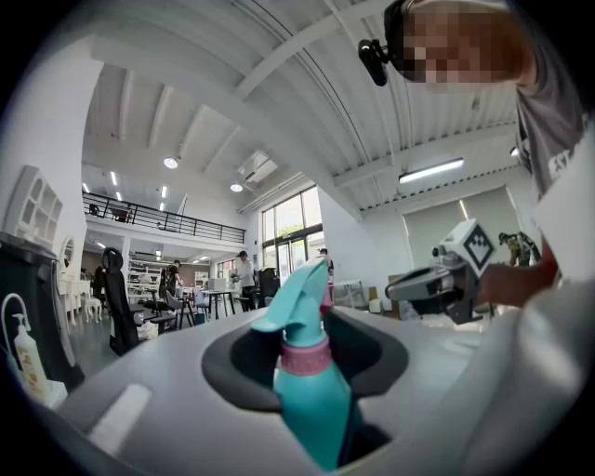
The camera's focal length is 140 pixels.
**distance camera the surface at <288, 259>
In m, please. No need to be exact. Use a full sentence.**
In this image, the depth of the surface at <288, 259> is roughly 5.4 m.

**Quick check: how far is the surface at <329, 178> from the surface at <381, 151>, in m? No need to be exact. Use a full sentence.**
distance from the surface at <329, 178> to the surface at <381, 151> is roughly 0.9 m

**Next: the surface at <325, 179> or the surface at <343, 220>, which is closer to the camera? Use a full sentence.**
For the surface at <325, 179> versus the surface at <343, 220>, closer to the camera is the surface at <325, 179>.

**What depth would a depth sensor at the camera report for the surface at <210, 279>, in m? No need to be exact. Use a full sentence.**
The surface at <210, 279> has a depth from the camera of 2.5 m.

**distance camera the surface at <329, 178>
In m, please. No need to be exact. Use a full sentence.**
From where the picture was taken, the surface at <329, 178> is about 2.1 m away.

**Estimate depth: the surface at <329, 166>. In m, please. No need to be exact. Use a full sentence.**
From where the picture was taken, the surface at <329, 166> is about 2.0 m away.

**From where this photo was taken, how far away is the surface at <381, 151>, in m? No need to be exact. Use a full sentence.**
The surface at <381, 151> has a depth from the camera of 1.7 m.

**Q: distance between the surface at <343, 220> and the surface at <329, 166>, in m? No need to be exact. Use a full sentence.**
The surface at <343, 220> and the surface at <329, 166> sit about 2.3 m from each other.

